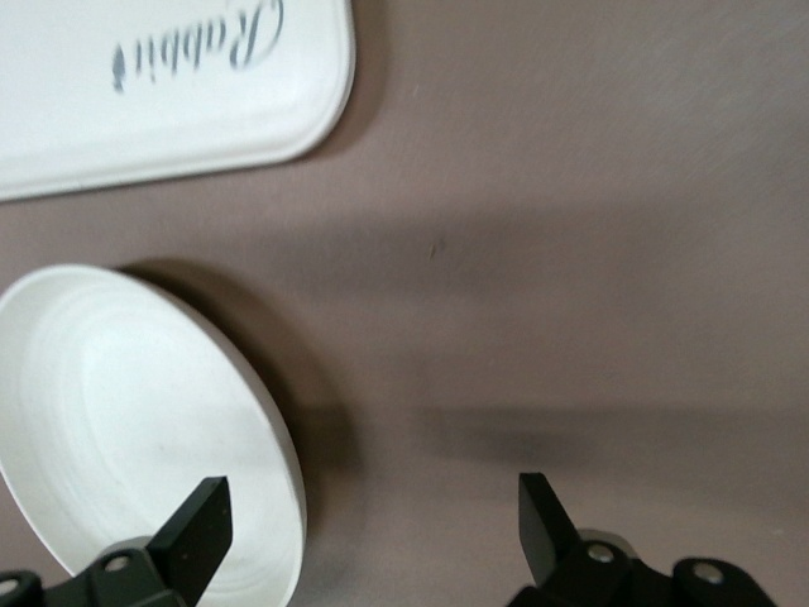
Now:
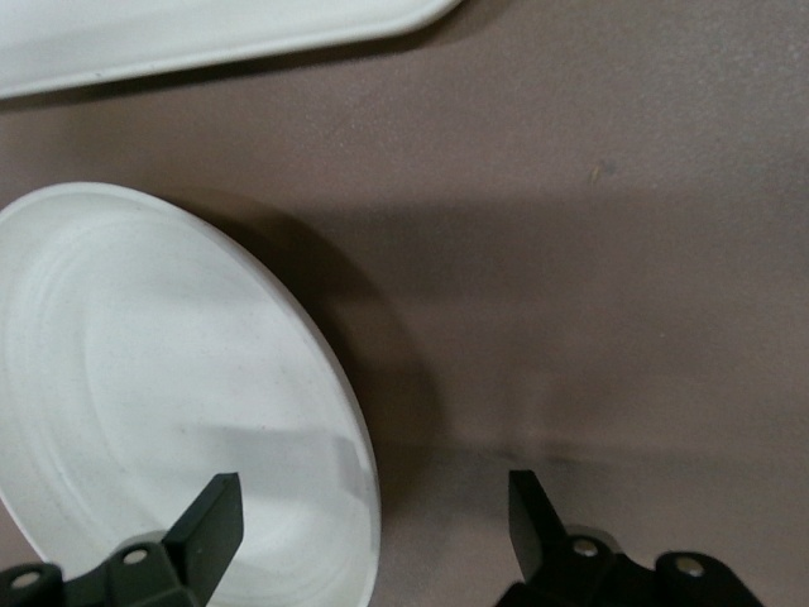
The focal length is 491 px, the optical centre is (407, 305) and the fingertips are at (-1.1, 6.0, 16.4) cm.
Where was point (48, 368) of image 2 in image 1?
[54, 402]
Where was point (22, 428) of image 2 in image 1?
[35, 451]
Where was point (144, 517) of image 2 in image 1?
[137, 520]
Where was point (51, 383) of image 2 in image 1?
[57, 414]
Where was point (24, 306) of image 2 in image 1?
[33, 355]
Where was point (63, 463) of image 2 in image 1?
[70, 479]
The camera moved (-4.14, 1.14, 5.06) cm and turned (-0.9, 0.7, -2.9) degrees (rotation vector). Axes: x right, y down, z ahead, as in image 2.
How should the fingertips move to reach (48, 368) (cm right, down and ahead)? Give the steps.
Match in image 1: (54, 402)
Lens distortion: small
Corrected for the turn = (54, 402) rotated by (0.9, -0.7, 2.9) degrees = (41, 377)
Parallax in y = 377 - 368 = 9 px, too small to triangulate
Estimated depth ≈ 21.5 cm
Right of the camera ≈ -15.9 cm
Down from the camera ≈ 2.8 cm
From the fingertips = (right, down, depth) - fingertips = (-15.9, 2.8, 21.5) - (-1.1, 6.0, 16.4) = (-14.8, -3.2, 5.1) cm
Would closing now pinch that exact spot? no
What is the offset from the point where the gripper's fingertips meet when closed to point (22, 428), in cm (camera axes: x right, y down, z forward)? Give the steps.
Match in image 1: (35, 451)
Lens distortion: small
Corrected for the turn = (35, 451) rotated by (0.9, -0.7, 2.9) degrees = (20, 425)
Parallax in y = 425 - 428 = -3 px, too small to triangulate
Estimated depth ≈ 22.1 cm
Right of the camera ≈ -17.6 cm
Down from the camera ≈ 5.6 cm
From the fingertips = (right, down, depth) - fingertips = (-17.6, 5.6, 22.1) - (-1.1, 6.0, 16.4) = (-16.5, -0.4, 5.7) cm
Would closing now pinch that exact spot? no
